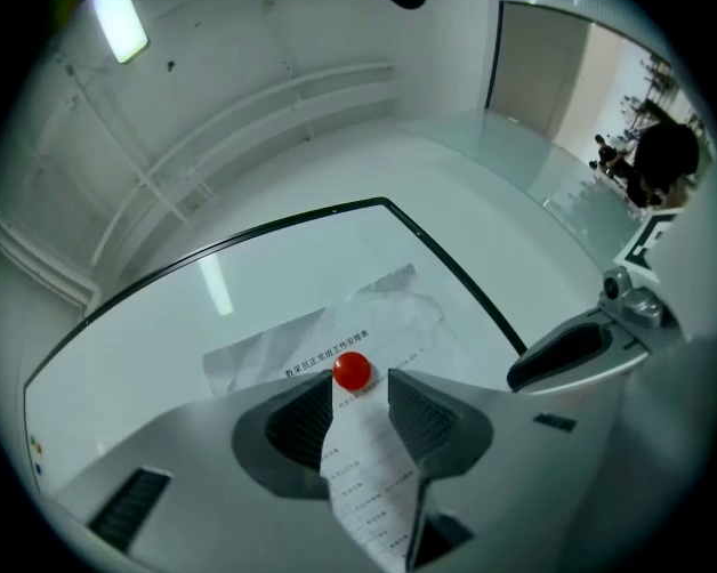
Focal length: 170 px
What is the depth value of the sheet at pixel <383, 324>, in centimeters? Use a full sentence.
In camera coordinates, the sheet at pixel <383, 324> has a depth of 15.7 cm.
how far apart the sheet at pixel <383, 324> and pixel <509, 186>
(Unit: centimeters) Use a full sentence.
Measured point to point, the sheet at pixel <383, 324> and pixel <509, 186> are 94.7 cm apart.
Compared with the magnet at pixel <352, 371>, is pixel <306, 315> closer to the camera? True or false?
False
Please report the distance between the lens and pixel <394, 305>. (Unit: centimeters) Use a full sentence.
The distance from the camera to pixel <394, 305> is 17.0 cm.
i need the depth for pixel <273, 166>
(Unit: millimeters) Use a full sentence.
Seen from the camera, pixel <273, 166> lies at a depth of 1319 mm.
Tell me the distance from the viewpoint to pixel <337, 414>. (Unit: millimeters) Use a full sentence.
The estimated depth of pixel <337, 414> from the camera is 113 mm.
